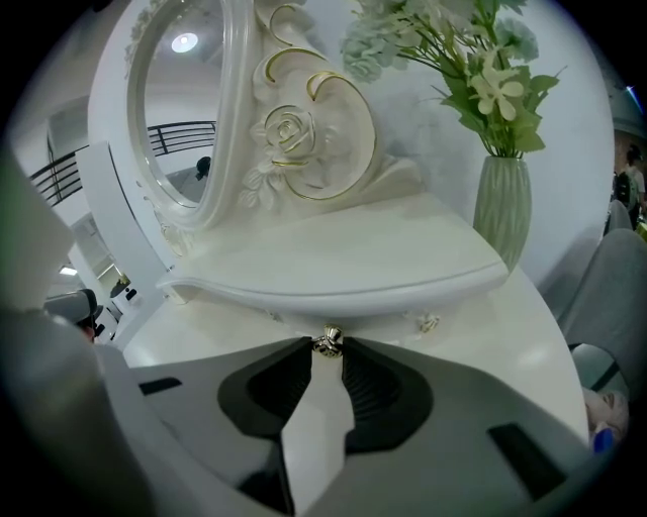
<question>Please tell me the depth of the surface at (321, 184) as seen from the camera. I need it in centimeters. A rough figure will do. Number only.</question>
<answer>16</answer>
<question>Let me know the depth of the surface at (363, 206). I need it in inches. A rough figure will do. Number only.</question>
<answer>6</answer>
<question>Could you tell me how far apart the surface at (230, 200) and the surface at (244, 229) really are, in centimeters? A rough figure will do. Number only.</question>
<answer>6</answer>
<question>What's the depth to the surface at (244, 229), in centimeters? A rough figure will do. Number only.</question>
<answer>25</answer>
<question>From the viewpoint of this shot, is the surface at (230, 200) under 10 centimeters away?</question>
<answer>no</answer>
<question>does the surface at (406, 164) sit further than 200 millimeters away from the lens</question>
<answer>no</answer>
